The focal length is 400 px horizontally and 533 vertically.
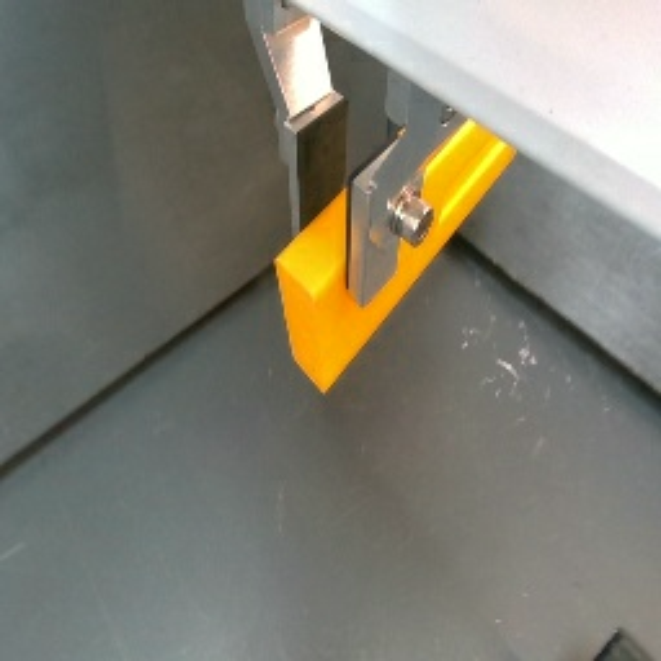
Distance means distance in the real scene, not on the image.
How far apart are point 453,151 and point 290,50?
84 millimetres

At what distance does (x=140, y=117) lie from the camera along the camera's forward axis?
20.7 cm

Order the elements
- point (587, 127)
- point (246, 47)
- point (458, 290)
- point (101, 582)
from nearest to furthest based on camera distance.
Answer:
point (587, 127) < point (101, 582) < point (246, 47) < point (458, 290)

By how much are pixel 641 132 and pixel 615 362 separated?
226 mm

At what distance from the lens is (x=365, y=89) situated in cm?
28.5

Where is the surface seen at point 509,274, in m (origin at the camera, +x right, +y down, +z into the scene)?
(0.117, -0.026, 0.252)

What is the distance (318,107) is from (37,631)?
185 millimetres

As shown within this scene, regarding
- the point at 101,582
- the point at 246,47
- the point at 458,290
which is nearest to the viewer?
the point at 101,582

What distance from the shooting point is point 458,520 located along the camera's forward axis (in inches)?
7.37

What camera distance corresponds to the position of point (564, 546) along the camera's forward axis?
18.4cm

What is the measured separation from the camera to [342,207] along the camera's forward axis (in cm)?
15.0

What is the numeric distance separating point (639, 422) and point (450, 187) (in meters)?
0.147

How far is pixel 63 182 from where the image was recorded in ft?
0.621

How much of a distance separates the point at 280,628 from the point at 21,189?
0.184 metres

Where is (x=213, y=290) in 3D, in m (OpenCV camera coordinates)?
(-0.063, -0.017, 0.230)

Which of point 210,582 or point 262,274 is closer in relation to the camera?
point 210,582

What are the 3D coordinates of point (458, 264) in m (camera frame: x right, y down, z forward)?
(0.091, -0.033, 0.270)

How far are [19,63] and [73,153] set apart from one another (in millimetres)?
33

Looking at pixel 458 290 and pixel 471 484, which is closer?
pixel 471 484

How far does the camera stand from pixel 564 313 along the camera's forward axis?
23.6 centimetres

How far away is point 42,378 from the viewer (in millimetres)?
188

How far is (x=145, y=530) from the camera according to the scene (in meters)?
0.178
